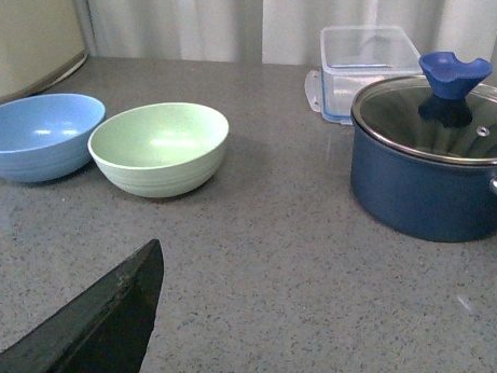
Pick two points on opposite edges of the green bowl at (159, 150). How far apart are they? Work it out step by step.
Real span ~ 12.7 cm
Opposite edges: (90, 149), (224, 149)
Apparent span = 224 - 90 = 134 px
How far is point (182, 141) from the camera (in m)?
0.49
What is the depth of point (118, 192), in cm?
43.7
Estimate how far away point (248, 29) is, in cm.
76.9
